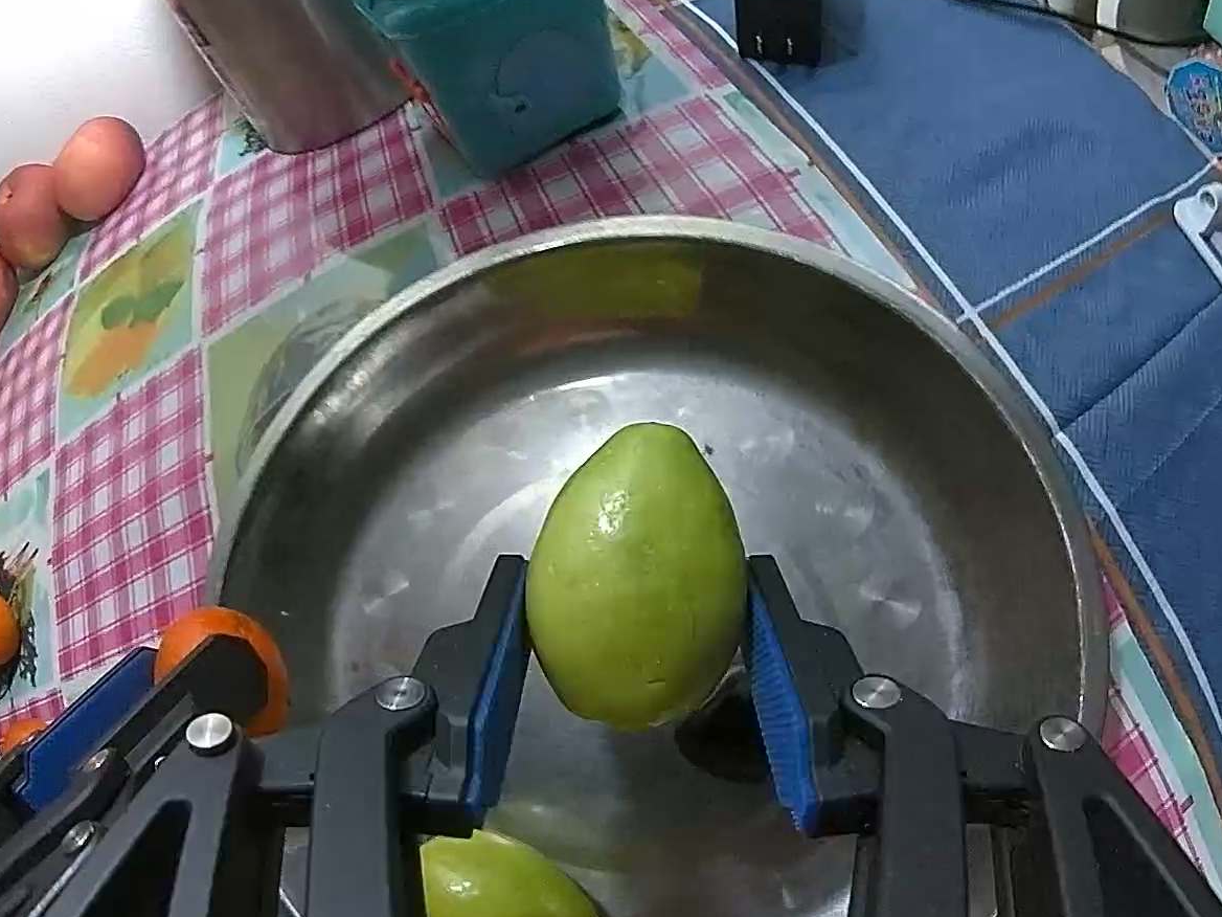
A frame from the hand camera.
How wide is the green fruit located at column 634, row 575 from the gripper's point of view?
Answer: about 3.7 cm
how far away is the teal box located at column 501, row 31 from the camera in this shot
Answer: about 18.6 cm
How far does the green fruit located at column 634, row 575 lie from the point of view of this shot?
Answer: about 9.8 cm
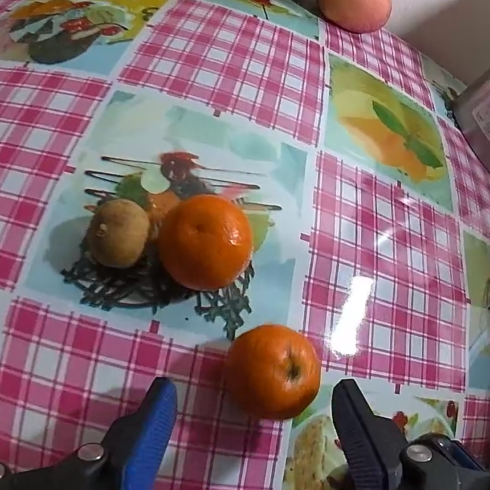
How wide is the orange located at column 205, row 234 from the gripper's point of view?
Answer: about 3.5 cm
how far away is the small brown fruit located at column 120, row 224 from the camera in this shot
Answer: about 11.8 cm
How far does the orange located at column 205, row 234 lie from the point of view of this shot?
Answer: about 12.0 cm
